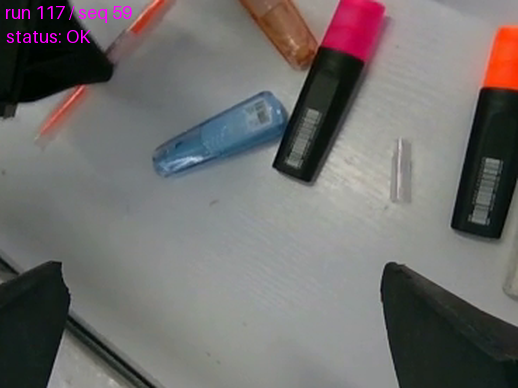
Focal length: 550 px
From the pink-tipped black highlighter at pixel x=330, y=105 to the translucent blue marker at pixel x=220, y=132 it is 6 cm.
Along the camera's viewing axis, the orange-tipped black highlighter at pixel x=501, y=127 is 27 cm out.
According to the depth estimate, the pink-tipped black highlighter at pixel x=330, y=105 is 30 cm from the camera.
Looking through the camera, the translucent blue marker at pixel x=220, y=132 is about 32 cm away.
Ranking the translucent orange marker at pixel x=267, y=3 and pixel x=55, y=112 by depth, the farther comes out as pixel x=55, y=112.
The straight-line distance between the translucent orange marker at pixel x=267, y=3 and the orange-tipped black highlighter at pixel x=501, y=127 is 15 cm.
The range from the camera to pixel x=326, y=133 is 30 cm.
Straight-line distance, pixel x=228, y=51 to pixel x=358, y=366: 20 cm.
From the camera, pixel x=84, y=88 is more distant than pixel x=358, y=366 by 8 cm.
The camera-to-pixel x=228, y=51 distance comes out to 34 cm.
